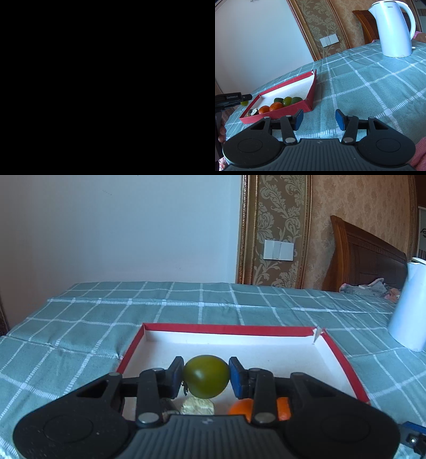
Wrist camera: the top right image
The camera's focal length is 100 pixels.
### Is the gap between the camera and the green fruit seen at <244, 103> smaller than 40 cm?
yes

